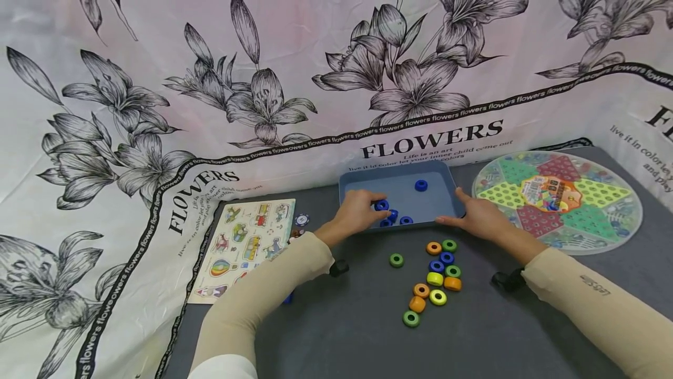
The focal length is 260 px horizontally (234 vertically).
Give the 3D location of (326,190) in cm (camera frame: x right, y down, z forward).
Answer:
(-1.4, 0.3, 72.3)

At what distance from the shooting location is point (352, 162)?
25.11 inches

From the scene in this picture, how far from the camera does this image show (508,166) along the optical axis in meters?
0.62

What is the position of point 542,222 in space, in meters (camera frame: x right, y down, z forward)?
(0.424, 0.073, 0.512)

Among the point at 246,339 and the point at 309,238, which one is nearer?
the point at 246,339

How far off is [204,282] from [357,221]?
16.75 inches

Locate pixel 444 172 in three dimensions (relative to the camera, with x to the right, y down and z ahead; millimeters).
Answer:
(285, -49, 645)

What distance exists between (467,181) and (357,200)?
0.33m

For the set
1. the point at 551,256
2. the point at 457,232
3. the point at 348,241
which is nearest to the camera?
the point at 551,256

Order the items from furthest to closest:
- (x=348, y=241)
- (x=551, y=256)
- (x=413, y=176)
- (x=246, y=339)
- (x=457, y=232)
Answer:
(x=413, y=176), (x=348, y=241), (x=457, y=232), (x=551, y=256), (x=246, y=339)

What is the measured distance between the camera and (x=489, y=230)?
17.38 inches

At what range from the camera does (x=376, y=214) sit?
0.47 metres

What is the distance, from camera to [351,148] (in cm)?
59.1

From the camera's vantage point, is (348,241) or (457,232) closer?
(457,232)

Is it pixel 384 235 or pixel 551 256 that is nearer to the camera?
pixel 551 256

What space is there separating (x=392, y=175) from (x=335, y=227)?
0.31 metres

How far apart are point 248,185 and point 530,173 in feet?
2.31

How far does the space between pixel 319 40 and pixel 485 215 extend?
1.436ft

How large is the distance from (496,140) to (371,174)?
301mm

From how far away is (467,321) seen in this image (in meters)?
0.44

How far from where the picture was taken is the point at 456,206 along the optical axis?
0.58 metres

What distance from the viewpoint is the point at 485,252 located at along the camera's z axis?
1.633ft

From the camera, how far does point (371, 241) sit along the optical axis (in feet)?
1.91
